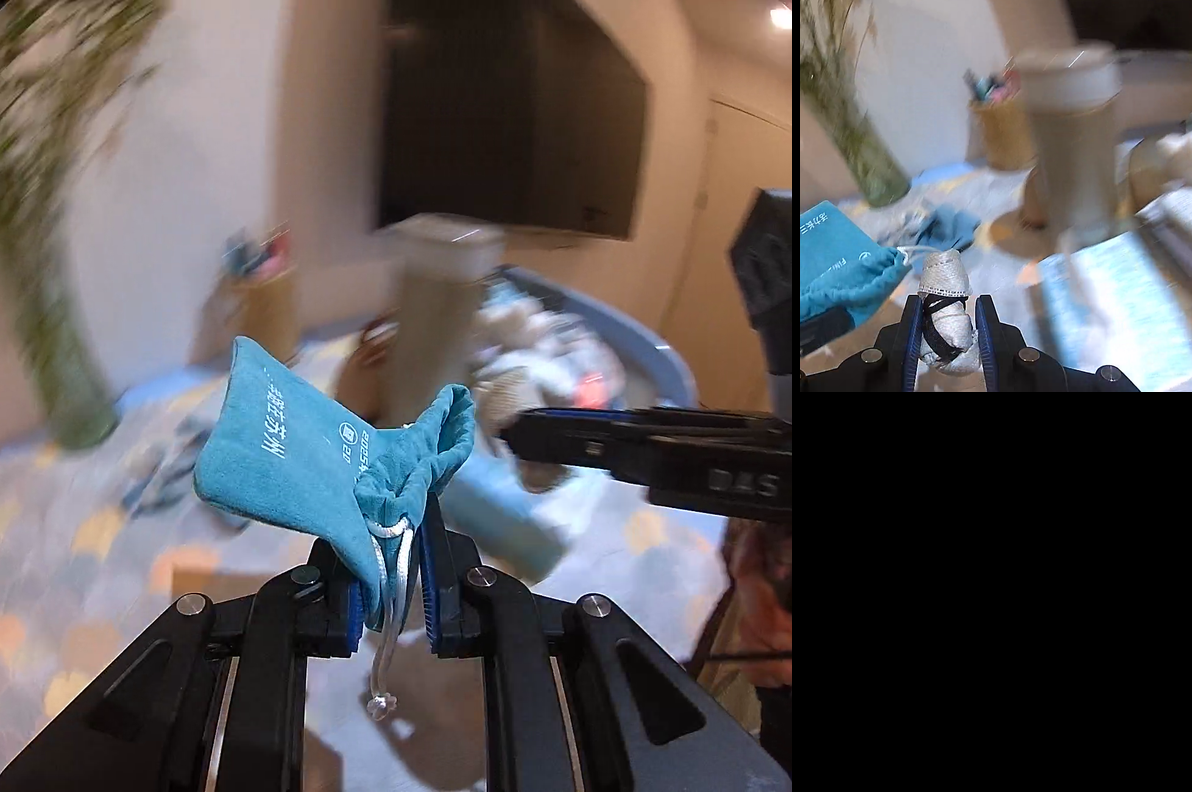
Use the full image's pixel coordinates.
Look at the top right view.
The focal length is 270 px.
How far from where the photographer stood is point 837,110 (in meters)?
0.37

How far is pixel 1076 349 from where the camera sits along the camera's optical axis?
149mm

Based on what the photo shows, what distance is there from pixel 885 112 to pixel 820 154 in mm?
190

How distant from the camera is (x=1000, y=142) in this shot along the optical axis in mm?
403

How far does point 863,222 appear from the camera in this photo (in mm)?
434

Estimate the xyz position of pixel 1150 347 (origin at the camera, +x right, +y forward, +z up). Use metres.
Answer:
(0.107, 0.134, -0.091)

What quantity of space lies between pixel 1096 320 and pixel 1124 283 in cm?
4.4

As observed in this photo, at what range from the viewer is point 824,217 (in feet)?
0.45

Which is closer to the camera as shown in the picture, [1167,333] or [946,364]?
[946,364]

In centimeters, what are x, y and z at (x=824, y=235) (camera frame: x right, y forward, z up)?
(-9.6, 12.9, -2.0)

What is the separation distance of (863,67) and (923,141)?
184mm

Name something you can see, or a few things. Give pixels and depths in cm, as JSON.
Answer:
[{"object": "blue cloth", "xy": [943, 226], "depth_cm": 33.3}]

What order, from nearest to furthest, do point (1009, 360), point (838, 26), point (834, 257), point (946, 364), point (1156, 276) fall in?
point (1009, 360)
point (946, 364)
point (834, 257)
point (1156, 276)
point (838, 26)

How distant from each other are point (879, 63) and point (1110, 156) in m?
0.40

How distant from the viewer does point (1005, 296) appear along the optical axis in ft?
0.84

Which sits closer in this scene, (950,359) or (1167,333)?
(950,359)

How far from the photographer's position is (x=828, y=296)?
107 millimetres

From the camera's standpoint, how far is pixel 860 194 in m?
0.53
